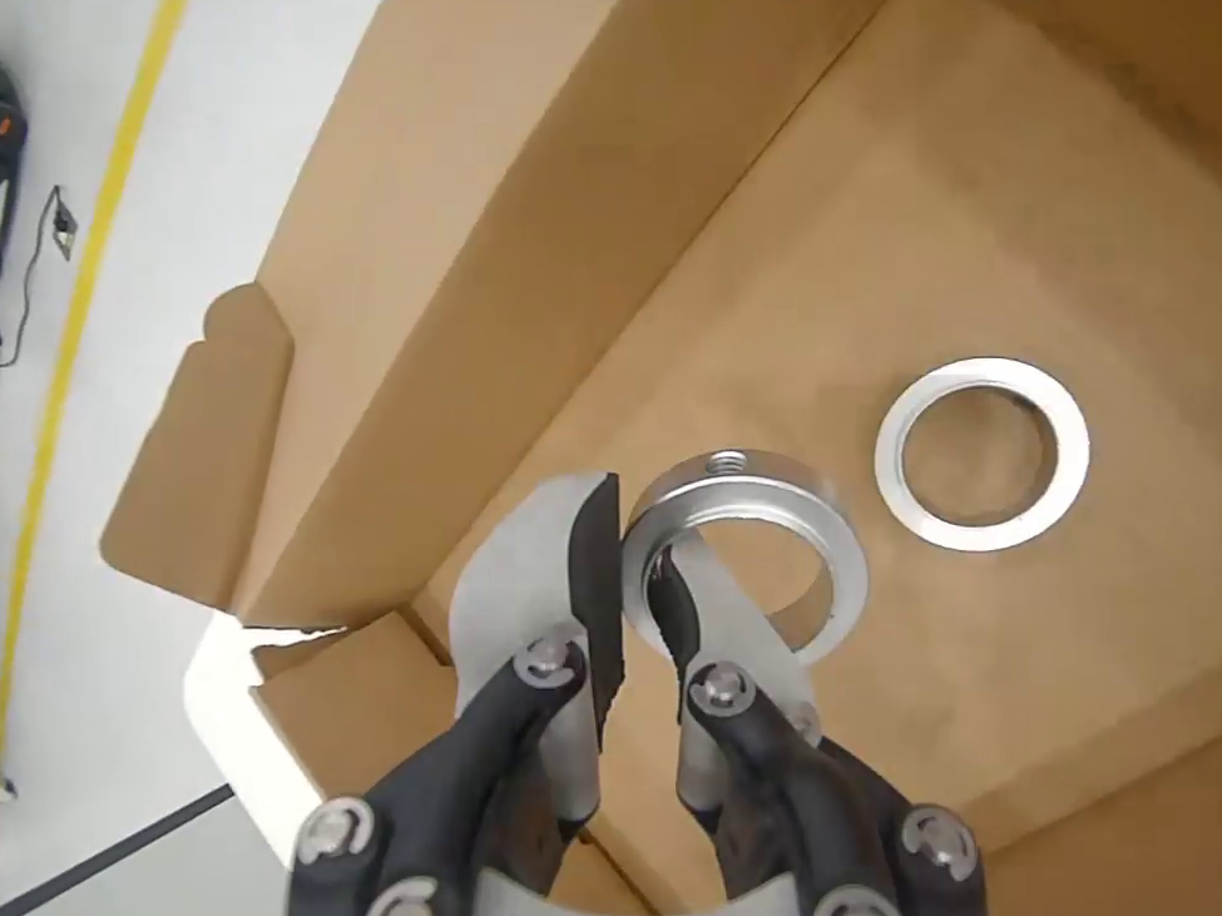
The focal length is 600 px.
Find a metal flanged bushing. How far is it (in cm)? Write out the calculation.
Pixel: (1020, 380)
Edge pixels: (982, 357), (982, 551)
Size in the image = 551 − 357 = 194 px
Real size ≈ 4.9 cm
Depth = focal length × real size / size in the image = 600 × 4.9 / 194 = 15.2 cm
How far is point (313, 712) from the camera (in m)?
0.23
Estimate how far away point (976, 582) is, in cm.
16.6
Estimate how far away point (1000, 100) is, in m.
0.14
